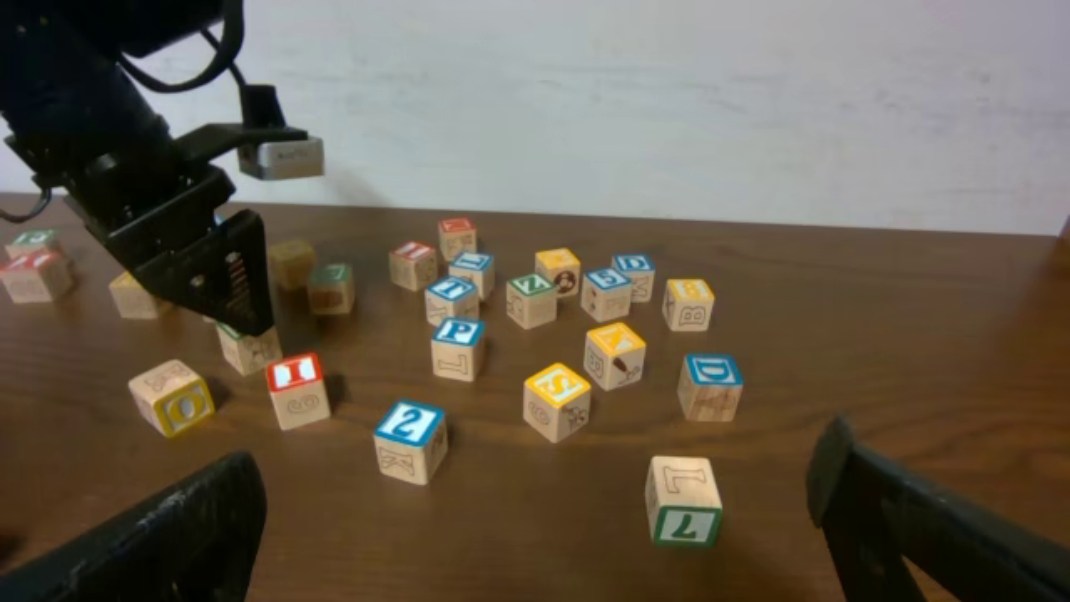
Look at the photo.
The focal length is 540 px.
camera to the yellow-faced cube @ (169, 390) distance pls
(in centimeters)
31.0

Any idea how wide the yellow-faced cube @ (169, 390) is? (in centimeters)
3.8

